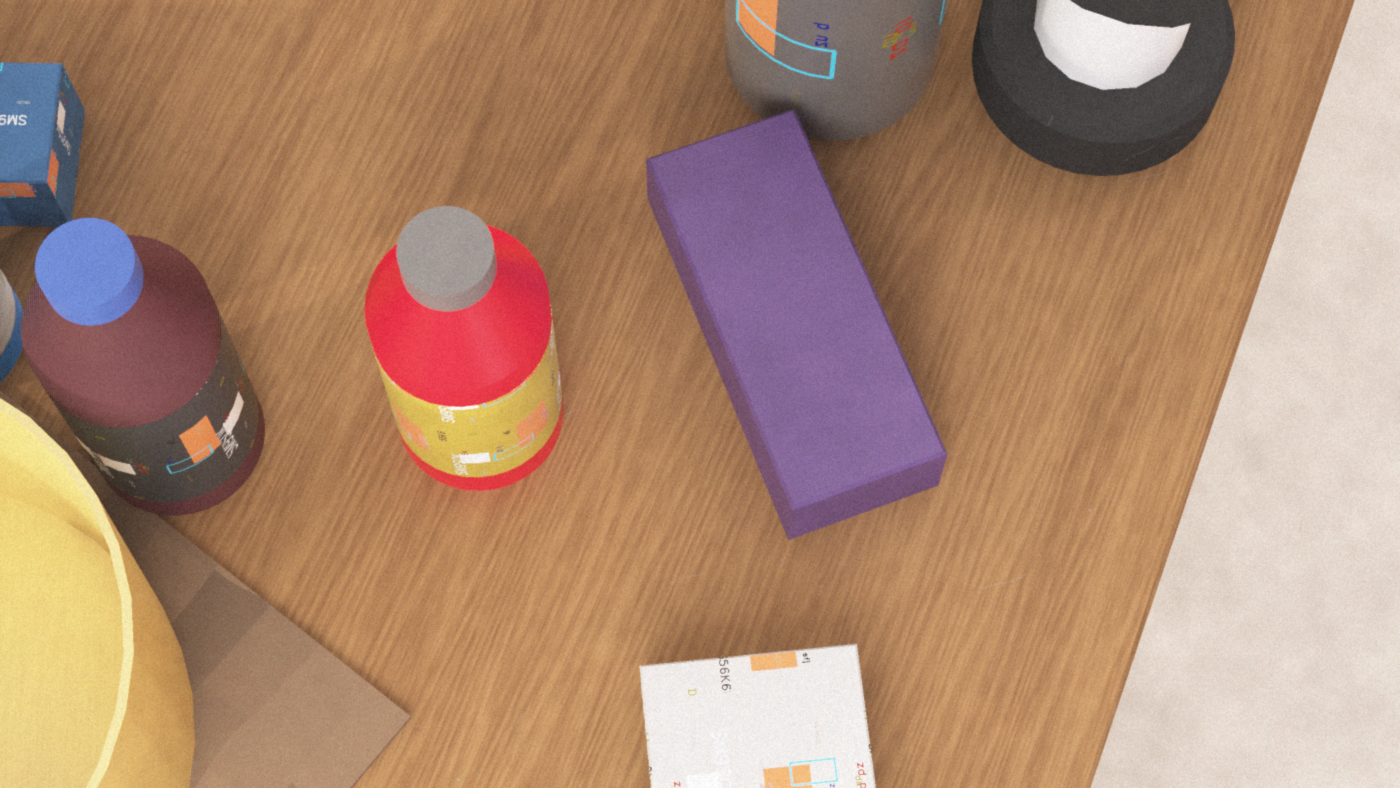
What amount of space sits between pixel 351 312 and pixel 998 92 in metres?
0.251

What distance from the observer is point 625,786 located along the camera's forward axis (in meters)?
0.844

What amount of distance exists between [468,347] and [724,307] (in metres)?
0.121

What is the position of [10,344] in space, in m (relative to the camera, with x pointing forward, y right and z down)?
(0.885, -0.246, -0.018)

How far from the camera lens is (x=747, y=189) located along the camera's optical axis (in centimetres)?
88.6

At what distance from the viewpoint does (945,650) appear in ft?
2.827

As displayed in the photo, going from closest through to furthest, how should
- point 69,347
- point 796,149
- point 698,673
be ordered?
point 69,347
point 698,673
point 796,149

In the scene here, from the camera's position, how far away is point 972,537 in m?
0.877

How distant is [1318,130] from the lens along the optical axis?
1.684 metres

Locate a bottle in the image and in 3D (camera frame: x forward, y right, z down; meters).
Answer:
[141,367], at (0.771, -0.174, -0.008)

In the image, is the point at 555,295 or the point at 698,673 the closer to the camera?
the point at 698,673

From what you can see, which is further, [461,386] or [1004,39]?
[1004,39]

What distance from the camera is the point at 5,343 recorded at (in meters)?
0.880

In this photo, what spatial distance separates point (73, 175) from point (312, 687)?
217mm

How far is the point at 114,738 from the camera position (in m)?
0.729

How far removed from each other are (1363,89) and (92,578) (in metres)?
1.101

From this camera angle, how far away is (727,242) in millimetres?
878

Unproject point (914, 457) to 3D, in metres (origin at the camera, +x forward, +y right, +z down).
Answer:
(0.849, 0.074, 0.022)
